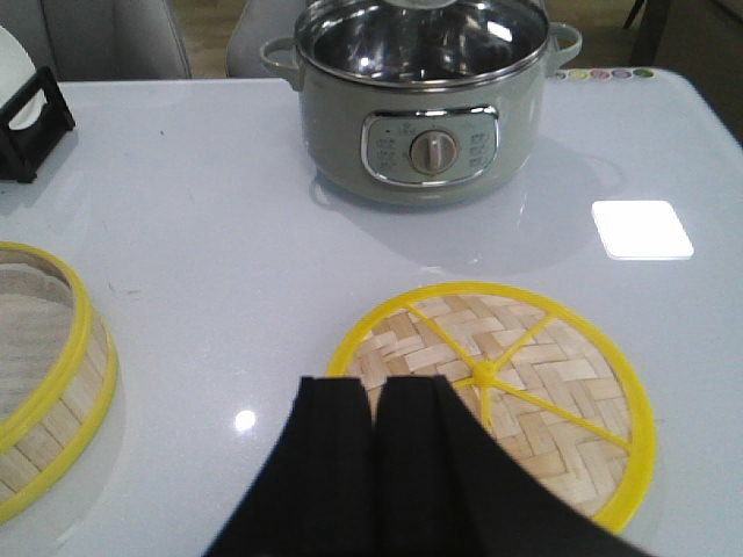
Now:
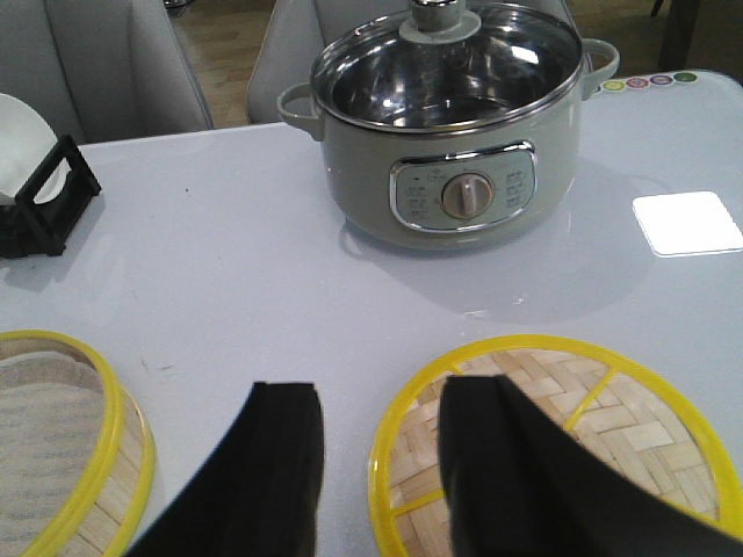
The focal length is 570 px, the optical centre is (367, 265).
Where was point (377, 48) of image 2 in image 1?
[361, 12]
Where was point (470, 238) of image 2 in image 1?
[433, 195]
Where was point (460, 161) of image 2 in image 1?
[429, 118]
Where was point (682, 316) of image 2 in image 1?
[617, 278]
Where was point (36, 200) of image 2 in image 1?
[11, 125]
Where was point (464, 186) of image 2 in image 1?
[432, 142]
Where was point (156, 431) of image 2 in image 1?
[120, 347]
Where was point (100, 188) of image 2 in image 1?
[74, 124]
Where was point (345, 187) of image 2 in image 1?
[319, 137]
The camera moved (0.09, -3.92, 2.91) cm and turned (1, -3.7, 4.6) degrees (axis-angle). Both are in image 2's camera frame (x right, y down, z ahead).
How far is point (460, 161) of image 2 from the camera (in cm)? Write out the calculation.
Match in image 1: (429, 118)
Lens distortion: small
With the camera's turn undone = (429, 118) rotated by (-1, 3.7, -4.6) degrees = (454, 121)
Shift in y = 121 - 161 = -40 px
Pixels from centre = 121 - 265 = -144 px
Depth = (focal length × move down - pixels from centre × move ahead) / shift = (570 × (-3.92) - (-144) × 2.91) / (-40) = (-2234.4 - (-419.04)) / (-40) = -1815.36 / (-40) = 45.4 cm
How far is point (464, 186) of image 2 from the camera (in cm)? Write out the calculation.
Match in image 1: (432, 142)
Lens distortion: small
With the camera's turn undone = (432, 142) rotated by (-1, 3.7, -4.6) degrees = (459, 145)
Shift in y = 145 - 186 = -41 px
Pixels from centre = 145 - 265 = -120 px
Depth = (focal length × move down - pixels from centre × move ahead) / shift = (570 × (-3.92) - (-120) × 2.91) / (-41) = (-2234.4 - (-349.2)) / (-41) = -1885.2 / (-41) = 46.0 cm
